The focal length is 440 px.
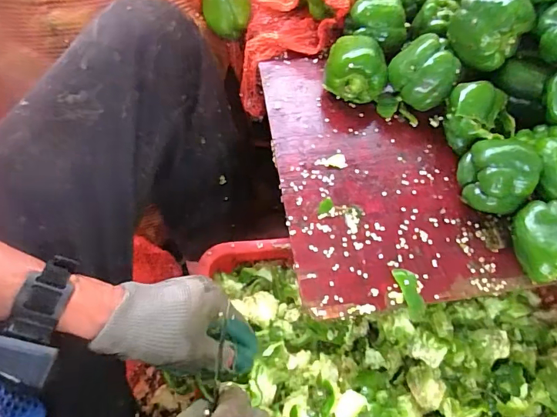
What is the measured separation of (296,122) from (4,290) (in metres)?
0.370

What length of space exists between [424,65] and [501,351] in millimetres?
368

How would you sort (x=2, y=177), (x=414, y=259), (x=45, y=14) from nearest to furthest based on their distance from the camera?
1. (x=2, y=177)
2. (x=414, y=259)
3. (x=45, y=14)

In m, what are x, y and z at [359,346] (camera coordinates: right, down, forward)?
(0.104, 0.177, 0.555)

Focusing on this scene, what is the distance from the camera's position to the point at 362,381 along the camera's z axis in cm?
50.3

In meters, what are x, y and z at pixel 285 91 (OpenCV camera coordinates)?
(0.010, -0.161, 0.599)

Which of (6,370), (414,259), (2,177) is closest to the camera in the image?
(6,370)

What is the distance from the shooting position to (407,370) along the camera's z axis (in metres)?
0.550

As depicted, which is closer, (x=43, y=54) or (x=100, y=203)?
(x=100, y=203)

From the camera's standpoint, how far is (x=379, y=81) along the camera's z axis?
0.557 meters

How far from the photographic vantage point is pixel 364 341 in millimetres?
554

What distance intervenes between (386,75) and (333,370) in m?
0.368

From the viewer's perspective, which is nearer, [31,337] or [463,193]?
[31,337]

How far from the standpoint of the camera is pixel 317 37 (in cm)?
62.7

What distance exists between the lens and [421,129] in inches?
22.72

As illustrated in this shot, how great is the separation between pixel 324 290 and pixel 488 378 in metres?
0.272

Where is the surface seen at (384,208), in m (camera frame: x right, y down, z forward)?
(0.127, 0.000, 0.519)

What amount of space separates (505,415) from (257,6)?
2.077 feet

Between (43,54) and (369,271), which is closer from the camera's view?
(369,271)

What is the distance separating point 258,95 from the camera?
67.7cm

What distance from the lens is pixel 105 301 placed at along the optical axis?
15.12 inches

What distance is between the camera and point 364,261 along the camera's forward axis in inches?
19.26

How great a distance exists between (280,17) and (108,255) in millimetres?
412
